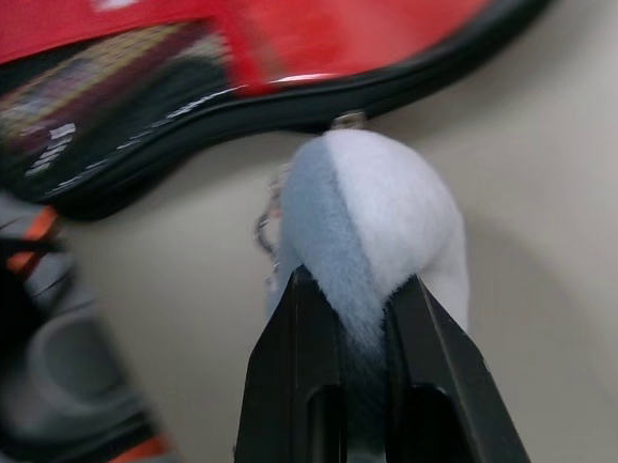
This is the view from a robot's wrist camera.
the surface at (261, 355)–the surface at (419, 448) distance: 27 millimeters
the surface at (302, 290) → the surface at (294, 310) length: 5 millimeters
the surface at (428, 420) depth (from camera): 60 millimeters
